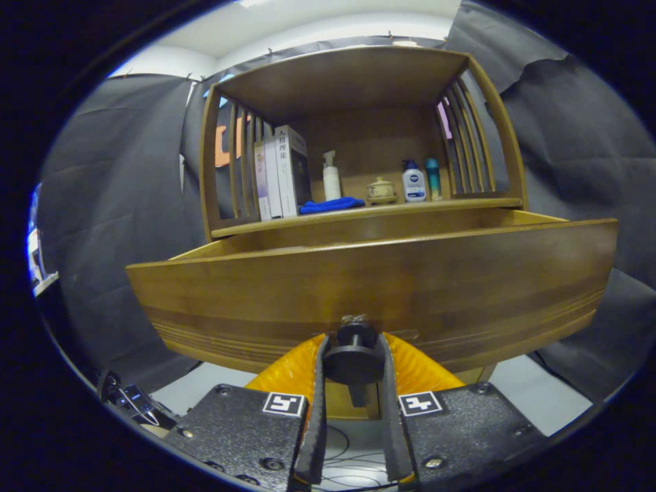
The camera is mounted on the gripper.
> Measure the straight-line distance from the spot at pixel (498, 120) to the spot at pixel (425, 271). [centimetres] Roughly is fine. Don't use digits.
Thirty-six centimetres
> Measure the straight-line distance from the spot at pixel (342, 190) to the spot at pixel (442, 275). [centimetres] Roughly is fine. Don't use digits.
Fifty-six centimetres
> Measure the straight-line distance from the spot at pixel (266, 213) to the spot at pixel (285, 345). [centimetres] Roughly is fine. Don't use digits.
Forty-four centimetres
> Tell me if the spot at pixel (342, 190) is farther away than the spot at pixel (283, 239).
Yes
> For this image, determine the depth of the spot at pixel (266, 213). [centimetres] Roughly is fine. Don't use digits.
Fifty-four centimetres
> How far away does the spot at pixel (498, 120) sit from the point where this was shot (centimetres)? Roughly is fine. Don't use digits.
Twenty-two centimetres
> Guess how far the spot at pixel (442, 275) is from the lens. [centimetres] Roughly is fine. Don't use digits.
Twelve centimetres
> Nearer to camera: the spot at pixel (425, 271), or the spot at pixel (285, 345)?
The spot at pixel (425, 271)
